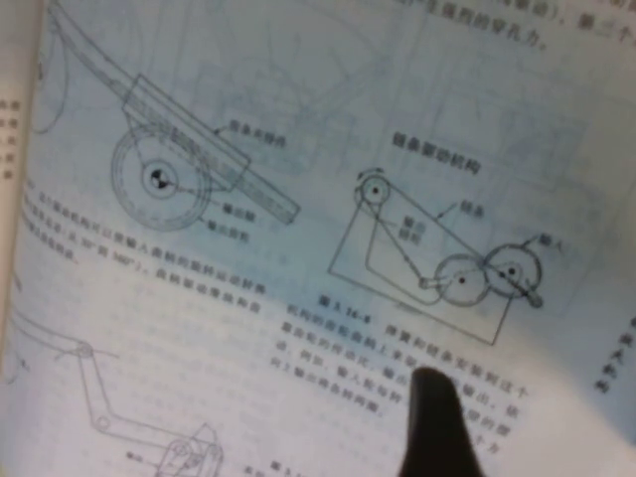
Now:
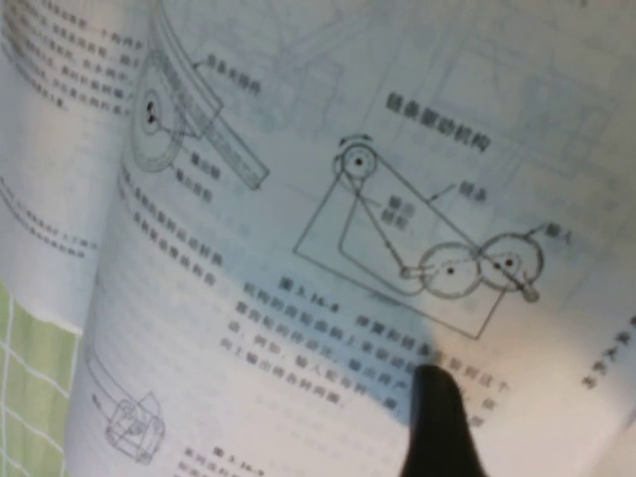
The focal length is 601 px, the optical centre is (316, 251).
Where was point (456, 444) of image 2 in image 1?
on the gripper
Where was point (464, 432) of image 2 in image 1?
on the gripper
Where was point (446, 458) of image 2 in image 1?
on the gripper
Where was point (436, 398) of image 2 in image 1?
on the gripper
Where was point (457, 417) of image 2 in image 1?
on the gripper
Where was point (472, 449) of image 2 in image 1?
on the gripper
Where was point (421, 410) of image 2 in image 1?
on the gripper
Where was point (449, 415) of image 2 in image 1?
on the gripper
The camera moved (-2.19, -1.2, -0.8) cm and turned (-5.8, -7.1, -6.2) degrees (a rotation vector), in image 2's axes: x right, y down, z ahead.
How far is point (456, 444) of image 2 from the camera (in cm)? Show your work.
Match in image 1: it moves with the camera, so can't triangulate
Depth ≈ 8.9 cm
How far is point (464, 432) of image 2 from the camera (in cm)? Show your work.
Match in image 1: it moves with the camera, so can't triangulate
Depth ≈ 9.2 cm
